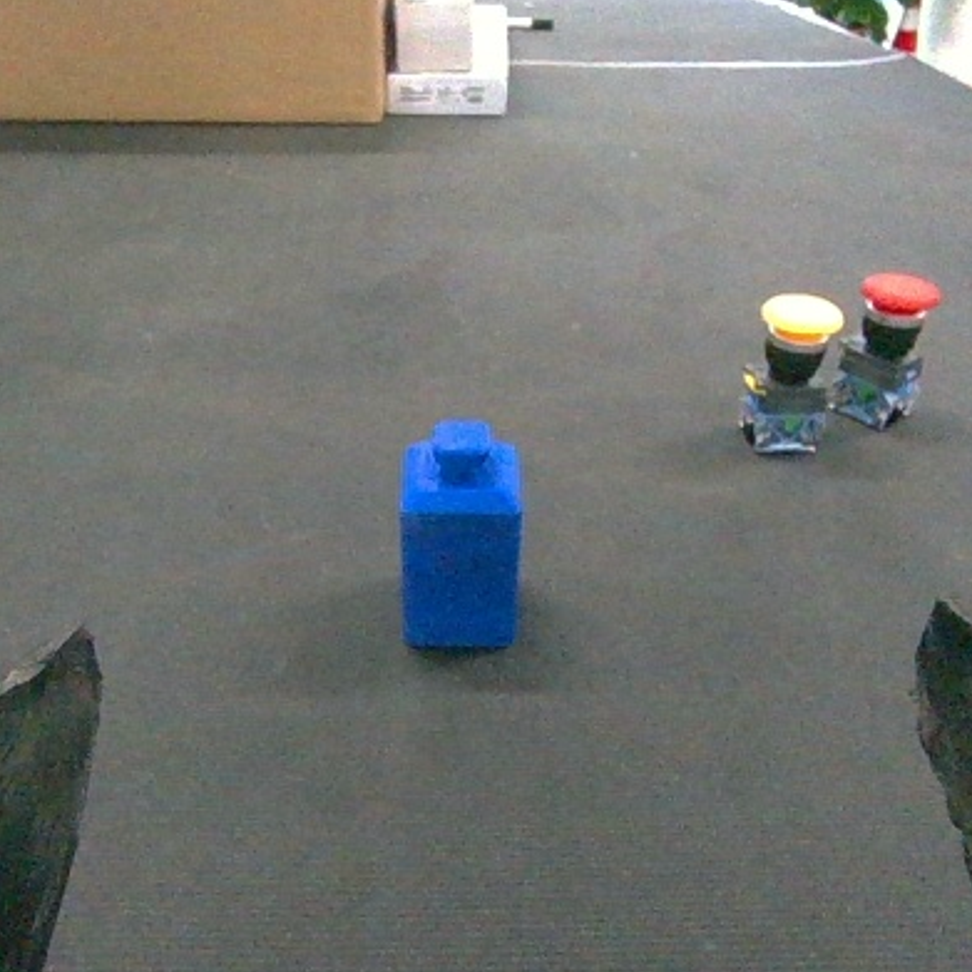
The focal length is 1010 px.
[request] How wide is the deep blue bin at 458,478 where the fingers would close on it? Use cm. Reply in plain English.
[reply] A gripper closing on the deep blue bin at 458,478 needs an opening of about 4.4 centimeters.
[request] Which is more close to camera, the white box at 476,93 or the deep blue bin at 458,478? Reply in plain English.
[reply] Between the white box at 476,93 and the deep blue bin at 458,478, the one more in the foreground is the deep blue bin.
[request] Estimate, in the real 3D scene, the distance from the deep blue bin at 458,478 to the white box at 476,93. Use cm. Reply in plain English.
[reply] Straight-line distance, the deep blue bin at 458,478 to the white box at 476,93: 88.0 centimeters.
